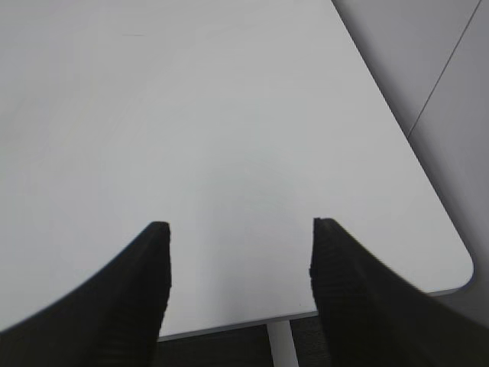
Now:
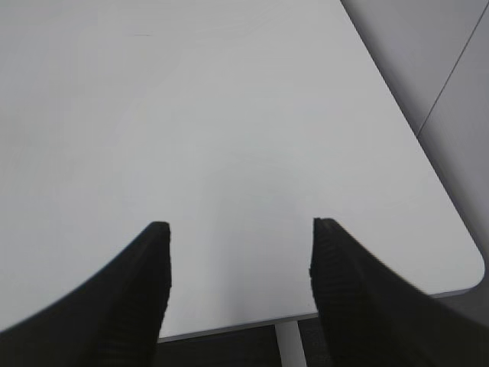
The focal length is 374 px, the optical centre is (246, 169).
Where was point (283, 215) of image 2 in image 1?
[277, 215]
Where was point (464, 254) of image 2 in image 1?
[454, 254]
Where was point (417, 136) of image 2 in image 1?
[407, 138]
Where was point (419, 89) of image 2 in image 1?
[410, 91]
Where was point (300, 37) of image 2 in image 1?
[293, 40]
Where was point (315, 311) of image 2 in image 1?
[307, 311]
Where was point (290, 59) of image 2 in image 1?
[283, 61]
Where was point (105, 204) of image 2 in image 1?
[100, 205]
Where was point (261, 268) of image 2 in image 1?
[256, 268]
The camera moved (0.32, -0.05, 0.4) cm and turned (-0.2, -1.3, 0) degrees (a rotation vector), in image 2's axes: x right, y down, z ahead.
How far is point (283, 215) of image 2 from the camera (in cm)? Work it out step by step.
Same point in image 1: (277, 215)
Lens distortion: small
With the camera's turn undone = (277, 215) rotated by (0.2, 1.3, 0) degrees = (286, 214)
Shift in x = 286 - 283 = 3 px, too small to triangulate
Depth ≈ 39.5 cm
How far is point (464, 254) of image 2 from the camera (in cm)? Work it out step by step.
Same point in image 1: (454, 254)
Lens distortion: small
With the camera's turn undone = (454, 254) rotated by (0.2, 1.3, 0) degrees = (465, 254)
Shift in x = 465 - 464 = 1 px, too small to triangulate
Depth ≈ 37.1 cm
